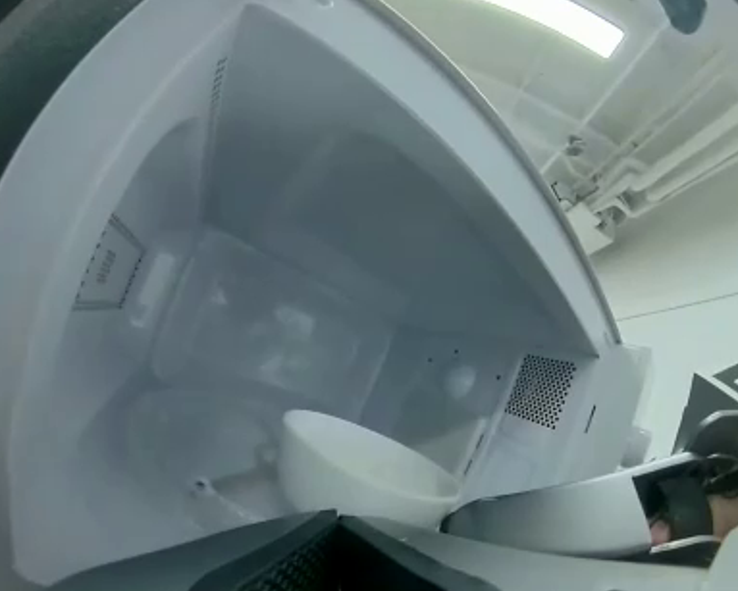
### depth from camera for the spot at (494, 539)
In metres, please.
0.075 m

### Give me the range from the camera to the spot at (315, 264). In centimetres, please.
31.3 cm

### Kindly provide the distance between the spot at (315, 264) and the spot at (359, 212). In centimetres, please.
15.0 cm

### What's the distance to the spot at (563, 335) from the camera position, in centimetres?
18.9 cm

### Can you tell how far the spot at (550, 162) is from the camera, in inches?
90.0 in

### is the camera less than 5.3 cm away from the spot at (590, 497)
No

